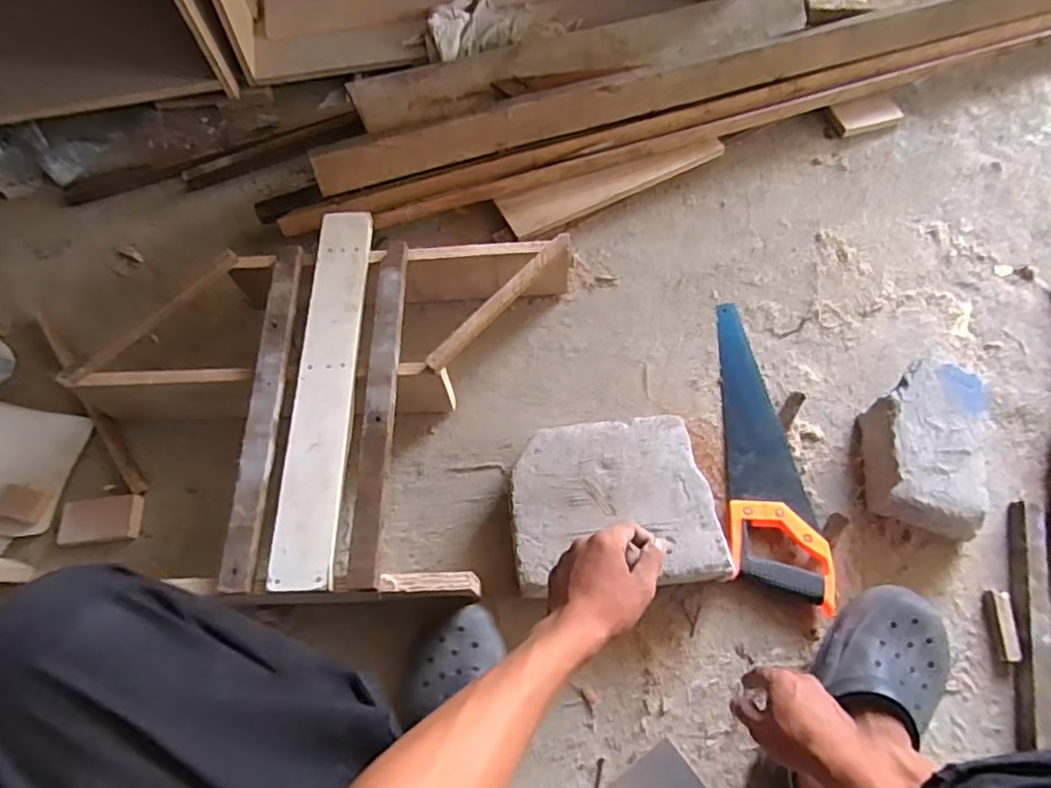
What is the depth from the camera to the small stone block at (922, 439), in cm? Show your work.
Opposite edges: (930, 359), (931, 533)
Physical size across the view ~ 22.4 cm
Size in pixels = sqrt((931 - 930)**2 + (533 - 359)**2) = 174 px
Focal length ~ 610 px
Depth = focal length * physical size / size in pixels = 610 * 22.4 / 174 = 78.5 cm
